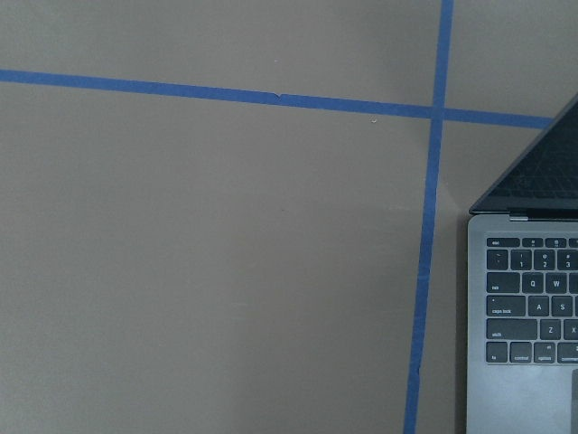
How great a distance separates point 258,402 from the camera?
35.2cm

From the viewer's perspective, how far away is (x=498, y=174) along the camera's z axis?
1.153 ft

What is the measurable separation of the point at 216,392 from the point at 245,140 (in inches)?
8.41

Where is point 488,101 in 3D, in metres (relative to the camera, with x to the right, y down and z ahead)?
(0.167, -0.098, 0.352)

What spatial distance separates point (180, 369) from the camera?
353 millimetres

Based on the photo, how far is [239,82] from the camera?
35.5cm

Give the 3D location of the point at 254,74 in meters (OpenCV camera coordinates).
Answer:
(-0.029, -0.122, 0.355)

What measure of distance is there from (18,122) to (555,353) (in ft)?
1.602

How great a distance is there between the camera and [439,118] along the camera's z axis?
0.352m

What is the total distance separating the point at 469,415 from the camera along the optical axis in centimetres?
34.1

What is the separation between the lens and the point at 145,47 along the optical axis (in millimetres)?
356

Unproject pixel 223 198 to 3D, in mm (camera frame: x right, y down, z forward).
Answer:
(-55, -17, 354)

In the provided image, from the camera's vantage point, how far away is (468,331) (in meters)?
0.342

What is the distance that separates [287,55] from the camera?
35.4 cm

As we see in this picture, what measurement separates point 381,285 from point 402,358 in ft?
0.208

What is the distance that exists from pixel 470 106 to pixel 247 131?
188mm

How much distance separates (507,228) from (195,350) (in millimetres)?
277

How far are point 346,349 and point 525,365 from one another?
0.475 feet
